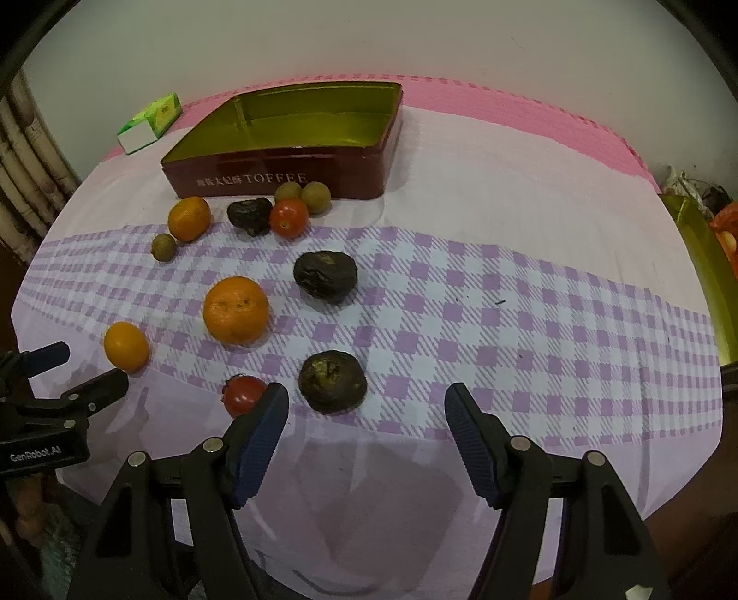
<question>Tell me the distance from the viewpoint to the dark wrinkled fruit @ (332, 380). Round it.</question>
<answer>From the viewpoint of this photo, the dark wrinkled fruit @ (332, 380) is 14 cm away.</answer>
<question>How far from the camera would you say the spot at pixel (266, 105) is? Round it.</question>
<answer>The camera is separated from the spot at pixel (266, 105) by 29 cm.</answer>
<question>how far apart the dark wrinkled fruit @ (332, 380) and the spot at pixel (305, 349)
Round it.</question>
<answer>The distance of the dark wrinkled fruit @ (332, 380) from the spot at pixel (305, 349) is about 4 cm.</answer>
<question>Find the distance between the spot at pixel (412, 81) and the spot at pixel (288, 530). Round it.</question>
<answer>A string stretched from the spot at pixel (412, 81) to the spot at pixel (288, 530) would measure 58 cm.</answer>
